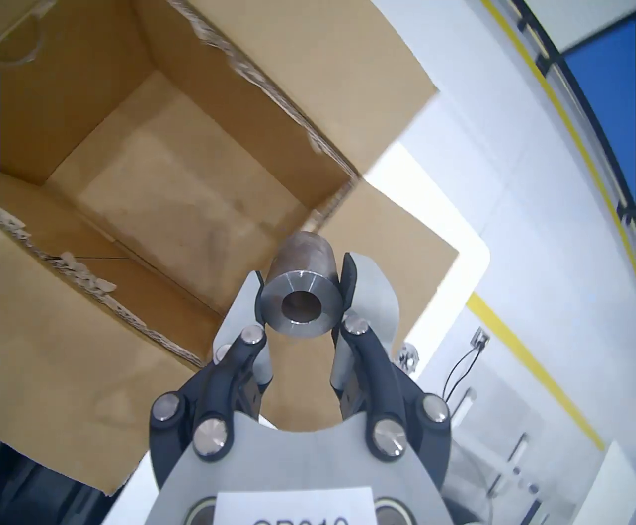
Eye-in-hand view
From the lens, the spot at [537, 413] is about 60.8 inches away.
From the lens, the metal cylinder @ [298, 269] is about 4.0 inches away.
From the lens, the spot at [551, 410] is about 63.3 inches away.
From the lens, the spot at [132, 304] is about 8.8 inches away.
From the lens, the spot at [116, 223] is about 12.1 inches away.
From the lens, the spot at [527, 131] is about 58.4 inches away.
